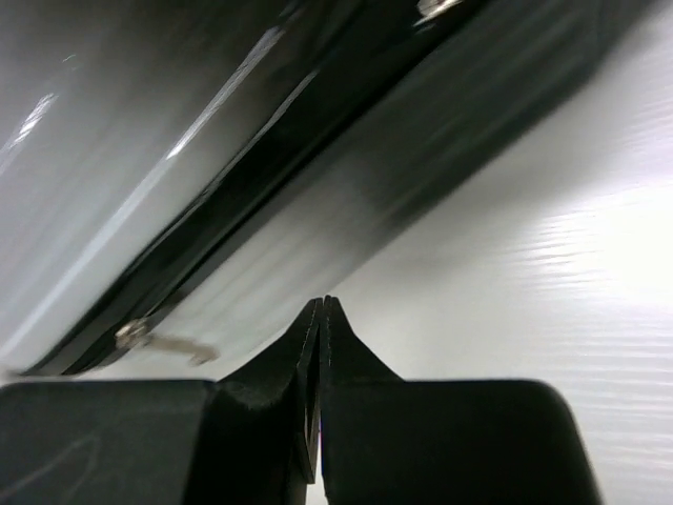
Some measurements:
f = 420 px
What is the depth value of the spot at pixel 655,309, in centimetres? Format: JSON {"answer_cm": 18.9}
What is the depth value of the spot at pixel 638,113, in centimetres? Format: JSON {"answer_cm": 21.6}
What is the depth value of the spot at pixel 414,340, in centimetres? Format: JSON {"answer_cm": 24.5}
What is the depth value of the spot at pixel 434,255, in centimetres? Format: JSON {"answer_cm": 25.5}
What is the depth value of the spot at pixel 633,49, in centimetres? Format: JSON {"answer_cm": 22.6}
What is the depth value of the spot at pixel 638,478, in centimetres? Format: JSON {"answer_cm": 17.6}
